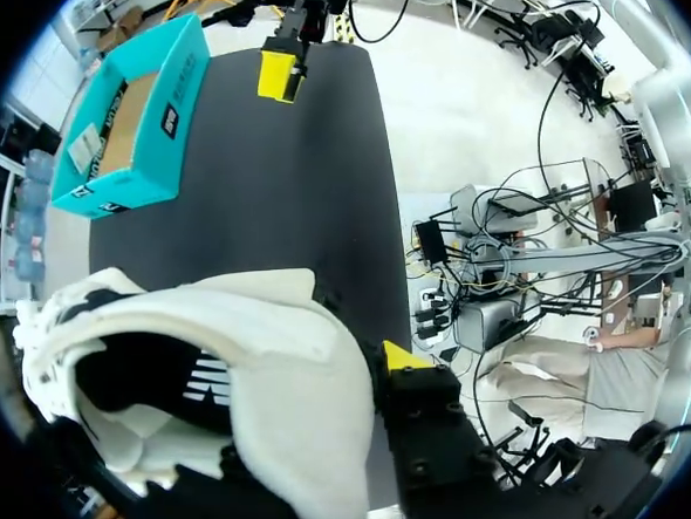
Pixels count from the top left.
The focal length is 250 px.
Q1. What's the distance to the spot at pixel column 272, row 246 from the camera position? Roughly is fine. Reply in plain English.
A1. Roughly 0.40 meters from the viewpoint.

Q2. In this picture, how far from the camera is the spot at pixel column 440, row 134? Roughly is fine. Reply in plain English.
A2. Approximately 1.30 meters.

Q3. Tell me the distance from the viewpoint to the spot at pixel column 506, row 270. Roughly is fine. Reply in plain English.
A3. Estimated at 0.92 meters.

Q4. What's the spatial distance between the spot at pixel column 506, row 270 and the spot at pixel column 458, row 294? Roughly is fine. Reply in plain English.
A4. approx 0.27 meters

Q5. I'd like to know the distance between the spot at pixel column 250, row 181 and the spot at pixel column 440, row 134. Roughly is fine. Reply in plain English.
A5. My estimate is 1.33 meters.

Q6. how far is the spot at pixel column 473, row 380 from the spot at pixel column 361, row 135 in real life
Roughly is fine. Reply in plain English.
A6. About 1.48 meters apart.

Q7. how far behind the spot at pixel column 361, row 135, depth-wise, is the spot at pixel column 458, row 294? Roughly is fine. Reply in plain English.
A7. 0.67 meters behind.

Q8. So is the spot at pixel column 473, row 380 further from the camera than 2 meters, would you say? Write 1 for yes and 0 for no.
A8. 0

